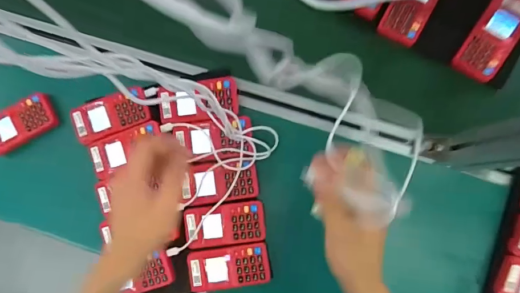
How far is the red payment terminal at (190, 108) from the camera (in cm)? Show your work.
Edges: (159, 106), (238, 96)
Physical size ≈ 12.5 cm
Apparent size = √((238 - 159)² + (106 - 96)²) = 80 px
Focal length ≈ 340 px
Distance = focal length · physical size / apparent size = 340 · 12.5 / 80 = 53.1 cm
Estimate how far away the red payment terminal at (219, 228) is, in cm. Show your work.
Edges: (184, 230), (265, 219)
Physical size ≈ 12.7 cm
Apparent size = √((265 - 184)² + (230 - 219)²) = 82 px
Distance = focal length · physical size / apparent size = 340 · 12.7 / 82 = 52.7 cm
